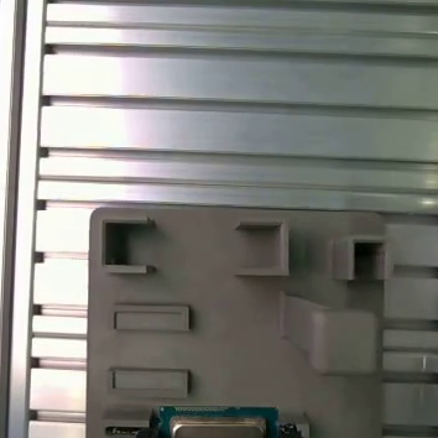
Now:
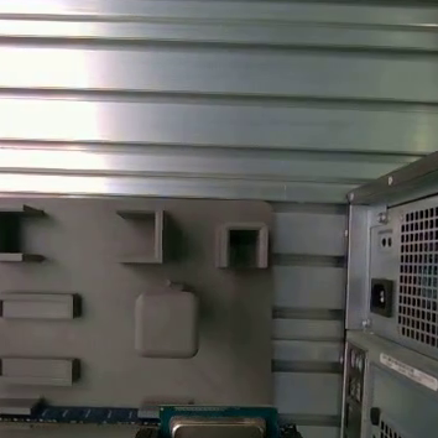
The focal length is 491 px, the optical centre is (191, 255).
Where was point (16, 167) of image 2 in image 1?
[125, 177]
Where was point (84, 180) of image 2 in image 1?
[194, 190]
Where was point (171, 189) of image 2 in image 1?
[281, 200]
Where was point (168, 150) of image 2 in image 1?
[279, 161]
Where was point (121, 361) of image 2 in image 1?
[234, 373]
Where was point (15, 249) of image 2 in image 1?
[126, 260]
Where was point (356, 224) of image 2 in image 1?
out of view
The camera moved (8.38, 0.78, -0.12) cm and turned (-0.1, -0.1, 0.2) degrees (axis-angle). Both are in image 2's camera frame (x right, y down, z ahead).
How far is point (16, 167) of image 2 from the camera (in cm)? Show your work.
Match in image 1: (125, 177)
Lens distortion: small
Without the rotation = (125, 177) rotated by (0.1, 0.1, -0.2) degrees = (126, 176)
Disparity in x = 126 - 16 = 110 px
Pixels from centre = 126 - 191 = -65 px
Depth = (focal length * move right - pixels from centre * move ahead) / disparity = (491 * 8.38 - (-65) * (-0.12)) / 110 = (4114.58 - 7.8) / 110 = 4106.78 / 110 = 37.3 cm
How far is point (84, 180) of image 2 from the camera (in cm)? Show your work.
Match in image 1: (194, 190)
Lens distortion: small
Without the rotation = (194, 190) rotated by (0.1, 0.1, -0.2) degrees = (195, 189)
Disparity in x = 195 - 84 = 111 px
Pixels from centre = 195 - 191 = 4 px
Depth = (focal length * move right - pixels from centre * move ahead) / disparity = (491 * 8.38 - 4 * (-0.12)) / 111 = (4114.58 - (-0.48)) / 111 = 4115.06 / 111 = 37.1 cm
